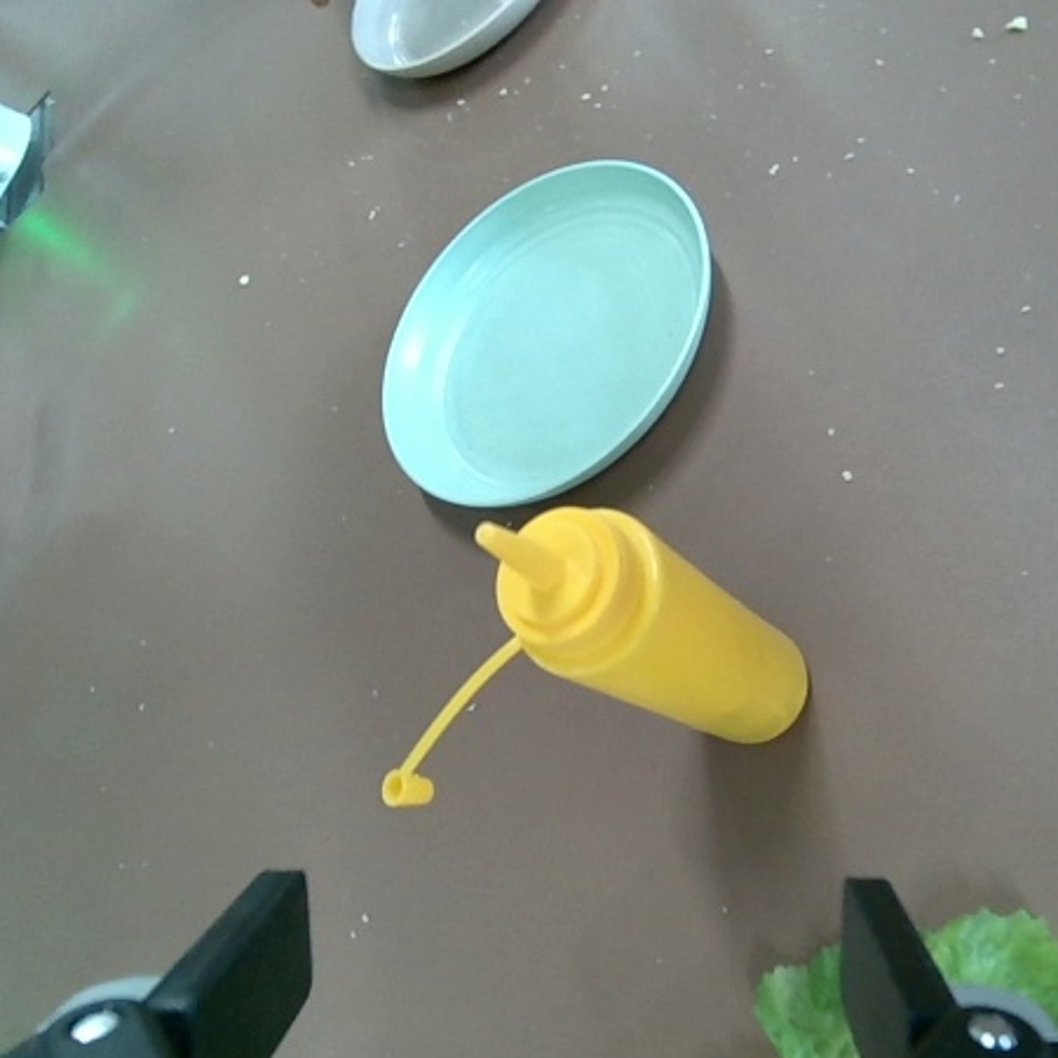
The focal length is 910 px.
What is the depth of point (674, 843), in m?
0.36
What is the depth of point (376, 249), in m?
0.60
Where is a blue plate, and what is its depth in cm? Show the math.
Location: (547, 338)
Edge pixels: (409, 475), (686, 198)
Span in pixels = √((686 - 409)² + (475 - 198)²) = 392 px
True span ≈ 19.6 cm
Distance from the camera = focal length × true span / span in pixels = 910 × 19.6 / 392 = 45.5 cm
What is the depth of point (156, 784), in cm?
51.9
